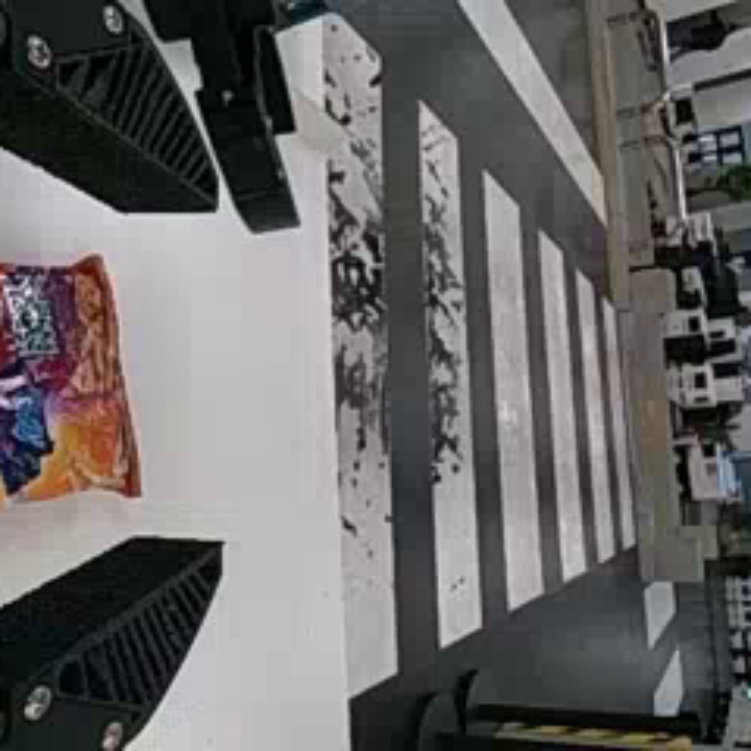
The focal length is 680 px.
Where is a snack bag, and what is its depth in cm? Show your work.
Location: (14, 414)
Edge pixels: (4, 268), (16, 500)
Apparent size = √((16 - 4)² + (500 - 268)²) = 232 px
Actual size ≈ 13.4 cm
Depth = focal length × actual size / apparent size = 680 × 13.4 / 232 = 39.3 cm
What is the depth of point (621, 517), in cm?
573.7
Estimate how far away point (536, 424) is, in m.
3.91
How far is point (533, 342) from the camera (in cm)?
404.1
